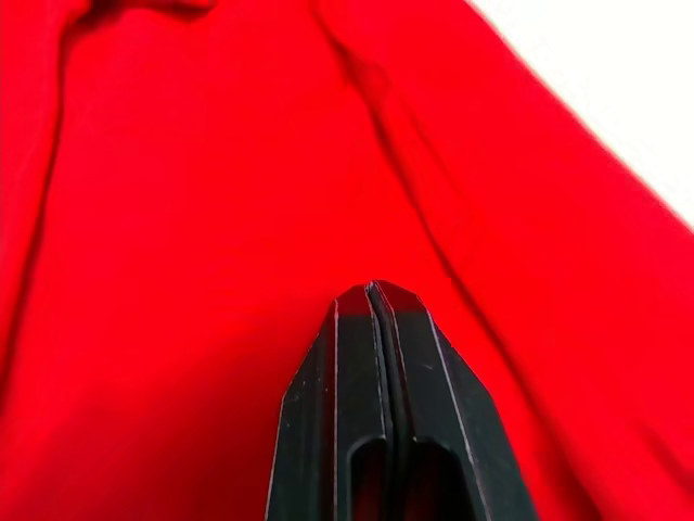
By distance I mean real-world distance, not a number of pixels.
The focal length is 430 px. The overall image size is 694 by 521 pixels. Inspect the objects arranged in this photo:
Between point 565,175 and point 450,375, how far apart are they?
0.077 meters

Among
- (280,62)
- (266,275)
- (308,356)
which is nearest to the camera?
(308,356)

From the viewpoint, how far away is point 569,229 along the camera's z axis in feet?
0.347

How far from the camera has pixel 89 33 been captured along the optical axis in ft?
0.487

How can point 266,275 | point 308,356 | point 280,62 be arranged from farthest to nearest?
point 280,62
point 266,275
point 308,356

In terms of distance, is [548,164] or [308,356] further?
[548,164]

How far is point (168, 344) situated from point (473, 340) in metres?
0.068

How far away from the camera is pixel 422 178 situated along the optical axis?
0.381 ft

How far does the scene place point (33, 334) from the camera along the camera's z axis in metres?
0.094

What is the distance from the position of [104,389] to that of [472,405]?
75 mm

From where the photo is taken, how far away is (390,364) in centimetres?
6.5

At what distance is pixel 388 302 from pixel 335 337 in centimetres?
1.3

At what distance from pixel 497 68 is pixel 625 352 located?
9.3 centimetres

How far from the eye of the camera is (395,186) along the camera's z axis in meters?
0.119

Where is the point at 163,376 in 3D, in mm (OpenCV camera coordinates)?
(-39, 25, 90)

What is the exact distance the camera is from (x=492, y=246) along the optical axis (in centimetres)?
10.4

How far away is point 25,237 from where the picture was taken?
0.104 m

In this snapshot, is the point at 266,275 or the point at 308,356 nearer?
the point at 308,356

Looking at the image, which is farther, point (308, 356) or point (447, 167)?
point (447, 167)

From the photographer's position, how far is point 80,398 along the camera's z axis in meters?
0.088

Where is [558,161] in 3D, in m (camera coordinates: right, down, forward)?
(0.059, -0.027, 0.117)

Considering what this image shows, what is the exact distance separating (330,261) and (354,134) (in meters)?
0.044

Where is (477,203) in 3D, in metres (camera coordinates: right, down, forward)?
(0.034, -0.014, 0.110)
